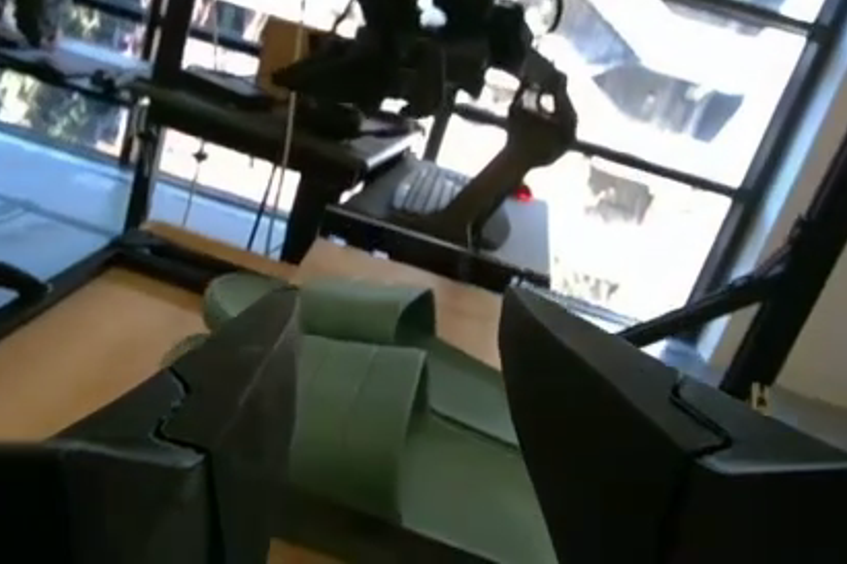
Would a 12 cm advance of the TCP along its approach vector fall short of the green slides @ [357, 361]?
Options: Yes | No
Yes

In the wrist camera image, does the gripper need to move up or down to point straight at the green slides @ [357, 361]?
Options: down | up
down

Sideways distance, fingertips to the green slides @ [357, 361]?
0.3 cm left

